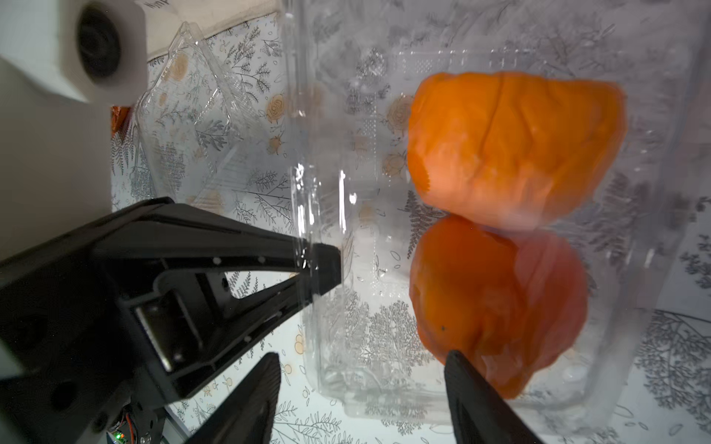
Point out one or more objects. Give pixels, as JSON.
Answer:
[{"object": "clear container", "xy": [346, 96]}]

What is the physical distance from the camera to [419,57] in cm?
19.9

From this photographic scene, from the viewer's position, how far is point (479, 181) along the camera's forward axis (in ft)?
0.333

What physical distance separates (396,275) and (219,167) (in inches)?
9.83

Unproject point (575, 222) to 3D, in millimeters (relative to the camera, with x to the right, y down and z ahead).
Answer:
(129, 0, 148)

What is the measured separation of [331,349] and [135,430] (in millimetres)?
324

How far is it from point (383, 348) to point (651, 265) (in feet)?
0.546

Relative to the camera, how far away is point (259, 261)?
0.324 ft

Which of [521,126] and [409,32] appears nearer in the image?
[521,126]

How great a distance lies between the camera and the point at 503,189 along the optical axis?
0.099 metres

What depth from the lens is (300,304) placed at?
11.0cm

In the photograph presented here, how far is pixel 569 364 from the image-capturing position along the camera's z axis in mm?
144

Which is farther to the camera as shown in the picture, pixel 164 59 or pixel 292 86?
pixel 164 59

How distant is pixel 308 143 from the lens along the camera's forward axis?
0.803 feet

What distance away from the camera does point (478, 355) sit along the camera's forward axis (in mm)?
101

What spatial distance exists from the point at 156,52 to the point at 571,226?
0.571m

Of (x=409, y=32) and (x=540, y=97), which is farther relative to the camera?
(x=409, y=32)

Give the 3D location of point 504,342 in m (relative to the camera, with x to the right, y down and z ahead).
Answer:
(0.059, 0.045, 0.101)
